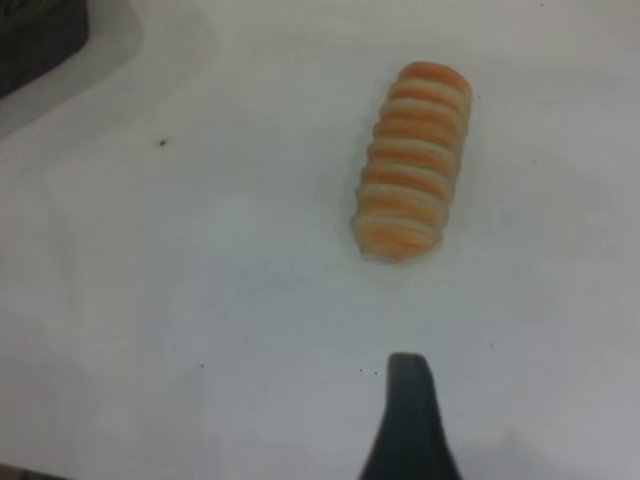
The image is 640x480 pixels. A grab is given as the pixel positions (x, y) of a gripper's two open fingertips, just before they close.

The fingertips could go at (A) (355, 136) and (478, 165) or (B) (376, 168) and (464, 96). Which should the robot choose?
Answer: A

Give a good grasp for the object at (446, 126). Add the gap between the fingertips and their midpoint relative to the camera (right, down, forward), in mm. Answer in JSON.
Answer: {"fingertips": [[353, 153], [471, 178]], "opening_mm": 85, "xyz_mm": [69, -56, 432]}

